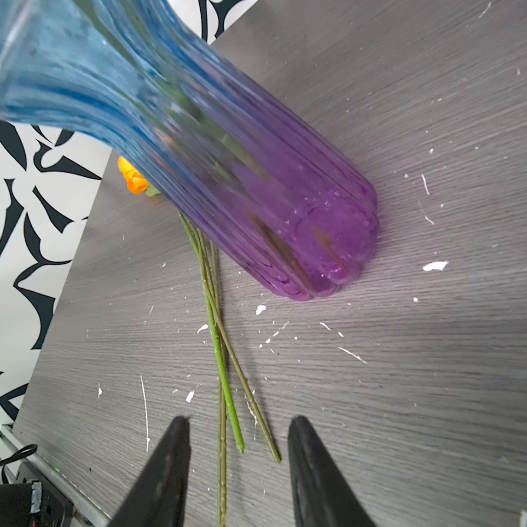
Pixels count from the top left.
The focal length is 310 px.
Report the distance the vase at (81, 56) lies ahead of the fingertips along the gripper's heading. Use mm.
62
State whether the vase at (81, 56) appears left or right of the gripper.
left
Using the camera on the wrist, should the hand be nudged up or down to point right at the vase at (81, 56)?
up
